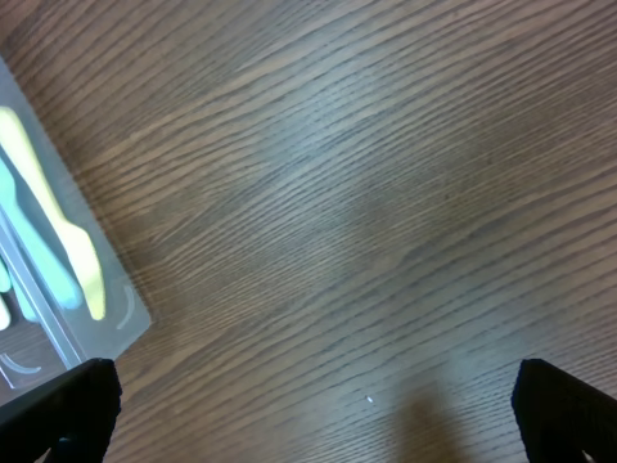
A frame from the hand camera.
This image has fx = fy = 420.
Any idea how far point (94, 232) is from point (262, 67), in centimeters? A rough figure will do. Format: JSON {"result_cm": 18}
depth of point (94, 232)
Answer in centimeters. A rough figure will do. Format: JSON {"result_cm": 33}
Depth estimate for point (124, 324), please. Answer in centimeters. A rough figure will do. Format: JSON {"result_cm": 34}
What's the range from the camera to point (604, 340), in centimeters? A rough figure will do. Format: JSON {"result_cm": 28}
how far away is point (163, 342) from the camera in this shot
Answer in centimeters. A rough figure will do. Format: JSON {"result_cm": 34}
